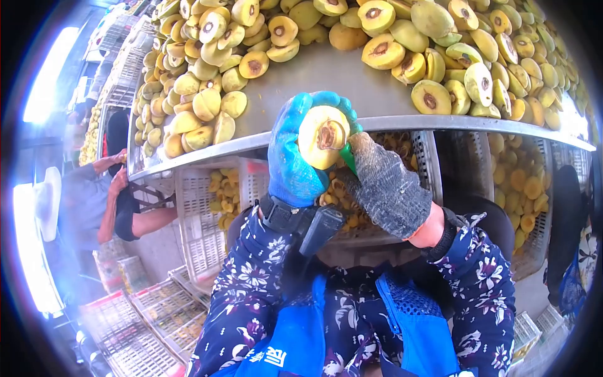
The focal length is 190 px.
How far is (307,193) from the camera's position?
215 mm

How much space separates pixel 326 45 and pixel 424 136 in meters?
0.304

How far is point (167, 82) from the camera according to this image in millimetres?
381

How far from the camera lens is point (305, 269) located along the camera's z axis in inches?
10.19

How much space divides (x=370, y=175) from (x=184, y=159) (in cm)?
50.5

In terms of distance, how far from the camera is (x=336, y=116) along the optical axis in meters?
0.198

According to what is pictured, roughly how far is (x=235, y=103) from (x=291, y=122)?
0.241 m

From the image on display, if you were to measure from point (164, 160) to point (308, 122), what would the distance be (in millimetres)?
550

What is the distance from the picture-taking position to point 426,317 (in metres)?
0.143

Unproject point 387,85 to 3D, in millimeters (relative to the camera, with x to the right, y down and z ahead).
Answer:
(140, -197, 290)

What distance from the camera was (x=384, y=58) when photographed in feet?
0.745

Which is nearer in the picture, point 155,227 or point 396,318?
point 396,318

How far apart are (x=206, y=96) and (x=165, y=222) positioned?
0.640m

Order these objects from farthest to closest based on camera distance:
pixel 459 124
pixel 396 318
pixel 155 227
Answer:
pixel 155 227 > pixel 459 124 > pixel 396 318

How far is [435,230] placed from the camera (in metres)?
0.174

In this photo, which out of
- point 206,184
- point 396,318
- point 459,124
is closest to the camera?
point 396,318

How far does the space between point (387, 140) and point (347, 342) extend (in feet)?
1.797

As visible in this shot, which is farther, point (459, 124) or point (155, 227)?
point (155, 227)

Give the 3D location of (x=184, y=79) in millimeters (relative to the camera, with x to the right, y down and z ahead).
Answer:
(-292, -265, 315)

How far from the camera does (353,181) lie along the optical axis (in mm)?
223

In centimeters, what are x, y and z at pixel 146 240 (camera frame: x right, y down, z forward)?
(-176.8, 50.8, 146.6)

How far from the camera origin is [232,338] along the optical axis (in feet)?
0.513
